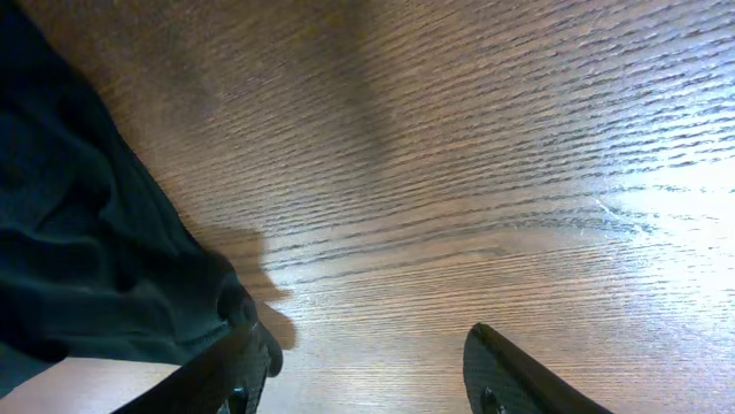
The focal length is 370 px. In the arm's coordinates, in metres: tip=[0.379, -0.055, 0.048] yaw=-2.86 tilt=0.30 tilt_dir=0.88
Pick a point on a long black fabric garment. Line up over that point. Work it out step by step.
Long black fabric garment: at (118, 292)
Spot straight below the gripper: (401, 217)
Gap right in the picture ≈ -0.127 m
Gap up in the picture ≈ -0.049 m
Picture right, in the arm's axes = (cos(yaw), sin(yaw)) = (cos(-2.86), sin(-2.86)) = (-0.961, -0.278)
Picture up, in the arm's axes = (-sin(yaw), cos(yaw)) = (0.278, -0.961)
Move = gap right × picture right + gap up × picture up = -0.127 × (-0.961, -0.278) + (-0.049) × (0.278, -0.961) = (0.108, 0.082) m
Goal = tip + move = (0.379, -0.055) + (0.108, 0.082) = (0.487, 0.027) m
Length of the move = √(0.108² + 0.082²) = 0.136 m
Lined up already (within 0.02 m)? 0.136 ≥ 0.02, so no
